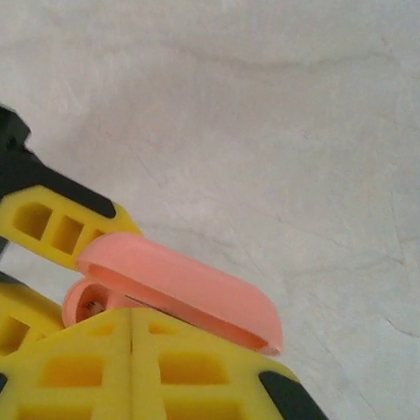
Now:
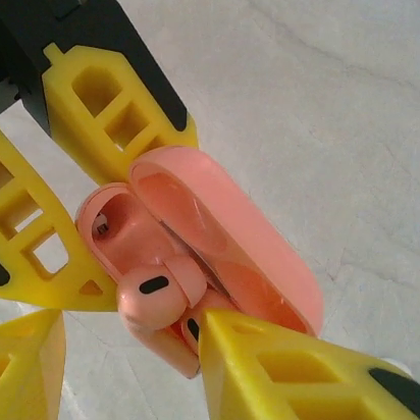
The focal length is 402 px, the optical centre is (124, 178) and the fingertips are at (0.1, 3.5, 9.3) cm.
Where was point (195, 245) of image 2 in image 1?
[154, 304]
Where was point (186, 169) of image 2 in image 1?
[107, 255]
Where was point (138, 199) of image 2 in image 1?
[101, 283]
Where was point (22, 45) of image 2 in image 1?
out of view
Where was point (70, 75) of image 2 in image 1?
[8, 219]
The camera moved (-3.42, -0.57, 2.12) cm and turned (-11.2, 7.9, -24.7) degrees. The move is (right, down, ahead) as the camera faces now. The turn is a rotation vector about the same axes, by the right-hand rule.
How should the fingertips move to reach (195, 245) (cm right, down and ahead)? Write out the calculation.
Same point in image 1: (154, 304)
Lens distortion: small
Without the rotation = (154, 304) rotated by (11.2, -7.9, 24.7) degrees = (63, 214)
Shift in x = 63 - 195 = -132 px
Pixels from centre = 63 - 124 = -61 px
Depth = (focal length * move right - pixels from centre * move ahead) / shift = (402 * (-3.42) - (-61) * 2.12) / (-132) = (-1374.84 - (-129.32)) / (-132) = -1245.52 / (-132) = 9.4 cm
Right of the camera = (x - centre x) * depth / focal length = (195 - 124) * 9.4 / 402 = 1.7 cm
Down from the camera = (y - centre y) * depth / focal length = (245 - 178) * 9.4 / 402 = 1.6 cm
From the fingertips = (right, down, depth) - fingertips = (1.7, 1.6, 9.4) - (0.1, 3.5, 9.3) = (1.6, -1.9, 0.1) cm
Would closing now pinch that exact spot? maybe
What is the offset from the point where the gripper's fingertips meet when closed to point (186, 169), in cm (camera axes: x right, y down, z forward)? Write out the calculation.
Same point in image 1: (107, 255)
Lens distortion: small
Without the rotation = (107, 255) rotated by (11.2, -7.9, 24.7) degrees = (39, 152)
Shift in x = 39 - 186 = -147 px
Pixels from centre = 39 - 124 = -85 px
Depth = (focal length * move right - pixels from centre * move ahead) / shift = (402 * (-3.42) - (-85) * 2.12) / (-147) = (-1374.84 - (-180.2)) / (-147) = -1194.64 / (-147) = 8.1 cm
Right of the camera = (x - centre x) * depth / focal length = (186 - 124) * 8.1 / 402 = 1.2 cm
Down from the camera = (y - centre y) * depth / focal length = (169 - 178) * 8.1 / 402 = -0.2 cm
From the fingertips = (right, down, depth) - fingertips = (1.2, -0.2, 8.1) - (0.1, 3.5, 9.3) = (1.1, -3.7, -1.2) cm
Would closing now pinch that exact spot? no
